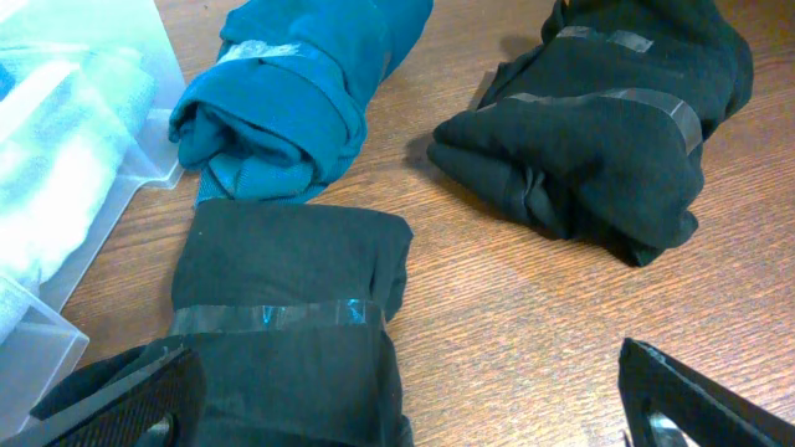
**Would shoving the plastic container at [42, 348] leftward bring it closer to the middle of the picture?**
no

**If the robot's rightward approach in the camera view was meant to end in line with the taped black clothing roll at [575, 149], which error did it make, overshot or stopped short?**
stopped short

